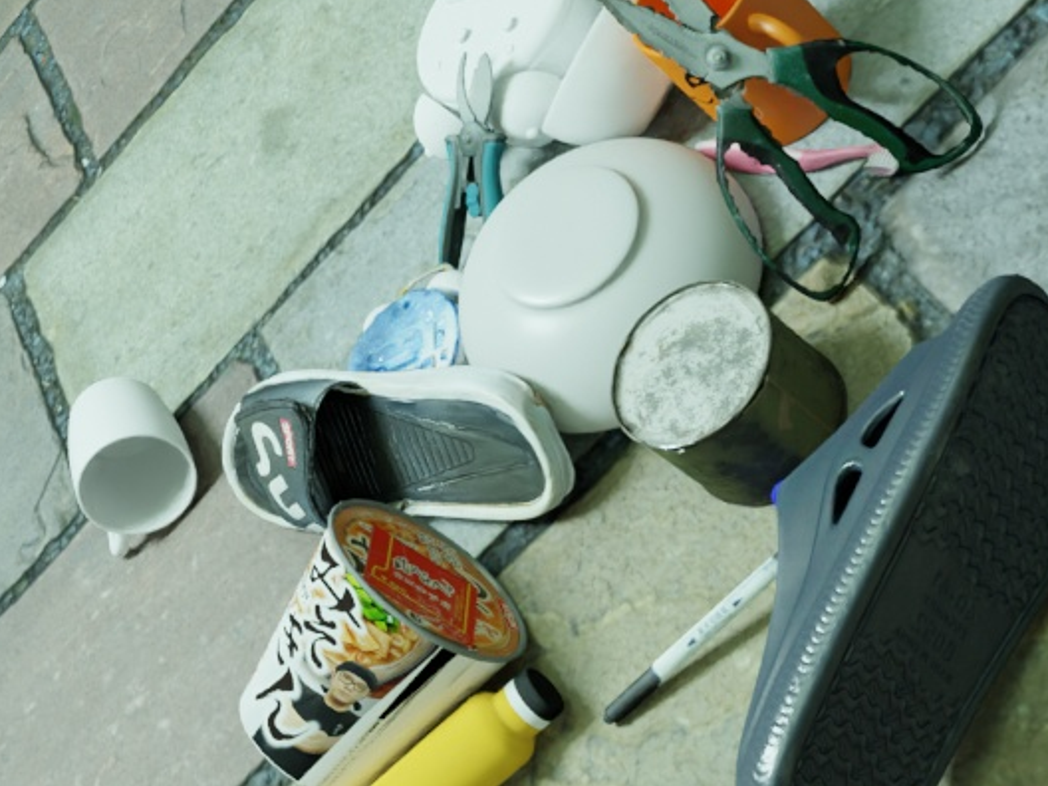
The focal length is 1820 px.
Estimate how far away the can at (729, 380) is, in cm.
89.0
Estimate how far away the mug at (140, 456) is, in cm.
125.2
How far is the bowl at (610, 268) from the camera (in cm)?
98.2
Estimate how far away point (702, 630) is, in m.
0.86
